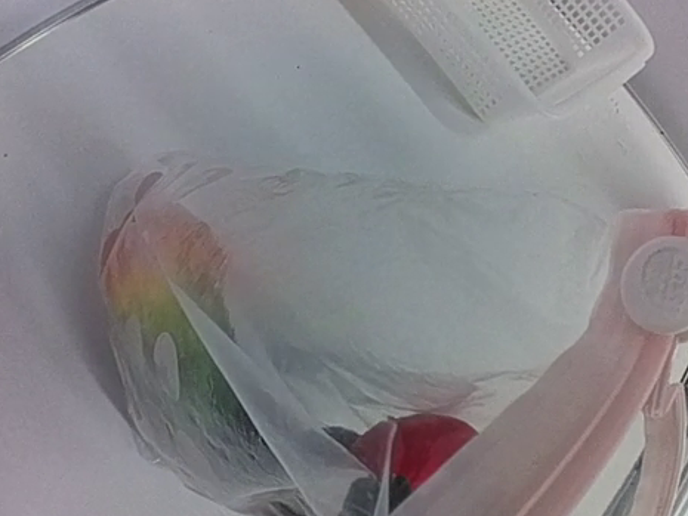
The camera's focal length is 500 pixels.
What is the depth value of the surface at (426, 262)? About 42.3 centimetres
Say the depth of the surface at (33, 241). About 34.1 centimetres
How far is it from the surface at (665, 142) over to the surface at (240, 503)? About 65.8 centimetres
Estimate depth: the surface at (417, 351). About 39.7 centimetres
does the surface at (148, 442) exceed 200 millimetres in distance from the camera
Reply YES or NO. YES
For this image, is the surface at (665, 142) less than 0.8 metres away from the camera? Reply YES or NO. YES
